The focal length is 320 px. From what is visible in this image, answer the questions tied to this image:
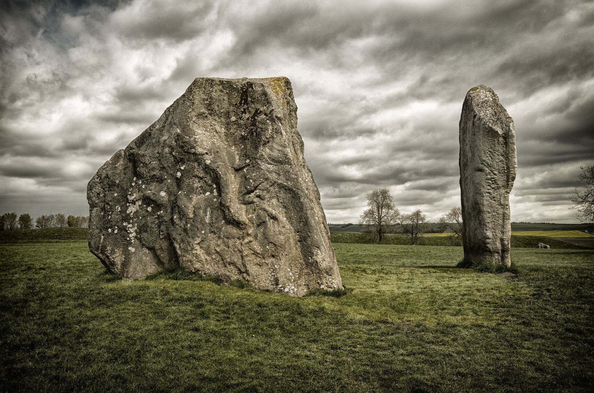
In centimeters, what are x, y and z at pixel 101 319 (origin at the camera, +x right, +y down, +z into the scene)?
(-399, 252, 656)

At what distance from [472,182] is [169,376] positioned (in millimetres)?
13572

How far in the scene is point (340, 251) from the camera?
27484 millimetres

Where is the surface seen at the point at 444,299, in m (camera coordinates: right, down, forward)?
(4.13, 2.89, 8.96)

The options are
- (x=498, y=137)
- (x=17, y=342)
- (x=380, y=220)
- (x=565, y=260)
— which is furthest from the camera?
(x=380, y=220)

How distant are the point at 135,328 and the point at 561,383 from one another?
23.5ft

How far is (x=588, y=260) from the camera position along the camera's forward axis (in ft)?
58.8

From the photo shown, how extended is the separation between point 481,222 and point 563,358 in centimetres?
872

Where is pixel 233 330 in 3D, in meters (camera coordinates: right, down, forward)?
(-1.28, 2.70, 6.46)

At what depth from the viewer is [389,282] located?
1192cm

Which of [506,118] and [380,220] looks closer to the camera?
[506,118]

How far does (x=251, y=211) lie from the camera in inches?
380

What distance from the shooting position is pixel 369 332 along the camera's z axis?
21.7ft

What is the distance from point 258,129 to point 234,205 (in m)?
2.51

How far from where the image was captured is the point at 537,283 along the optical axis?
977 centimetres

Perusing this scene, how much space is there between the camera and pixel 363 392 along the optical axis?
14.6 feet

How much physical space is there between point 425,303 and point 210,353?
19.5 feet

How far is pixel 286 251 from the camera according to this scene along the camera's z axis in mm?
9383

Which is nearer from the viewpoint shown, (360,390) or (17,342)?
(360,390)

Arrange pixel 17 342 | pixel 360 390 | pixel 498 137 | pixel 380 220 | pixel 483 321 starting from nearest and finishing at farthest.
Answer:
pixel 360 390 < pixel 17 342 < pixel 483 321 < pixel 498 137 < pixel 380 220

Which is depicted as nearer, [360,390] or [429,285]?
[360,390]

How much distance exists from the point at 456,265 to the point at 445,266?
889 mm

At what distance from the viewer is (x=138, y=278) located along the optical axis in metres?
9.70
